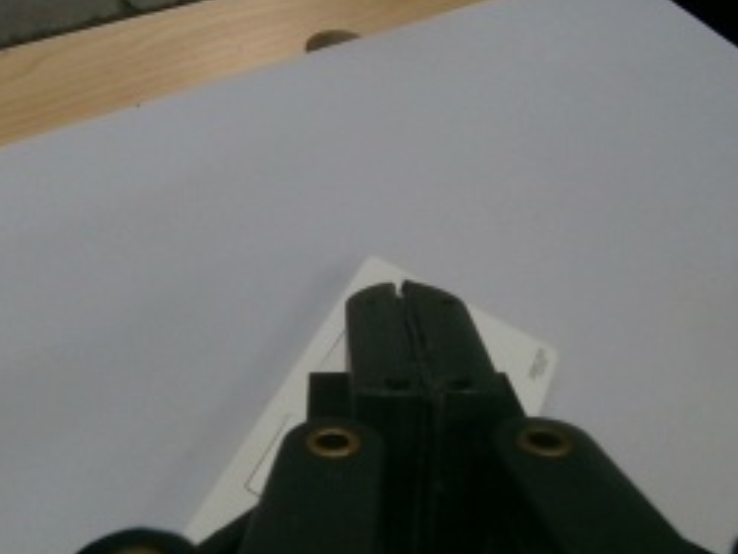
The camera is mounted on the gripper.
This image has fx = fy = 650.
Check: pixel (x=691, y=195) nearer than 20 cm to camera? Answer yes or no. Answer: No.
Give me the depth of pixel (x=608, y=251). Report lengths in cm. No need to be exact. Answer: 33
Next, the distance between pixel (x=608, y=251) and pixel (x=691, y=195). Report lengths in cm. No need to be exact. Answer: 8
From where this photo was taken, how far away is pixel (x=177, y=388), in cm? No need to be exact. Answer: 24
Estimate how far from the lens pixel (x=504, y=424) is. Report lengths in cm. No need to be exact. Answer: 8
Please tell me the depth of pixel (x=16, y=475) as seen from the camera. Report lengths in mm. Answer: 206
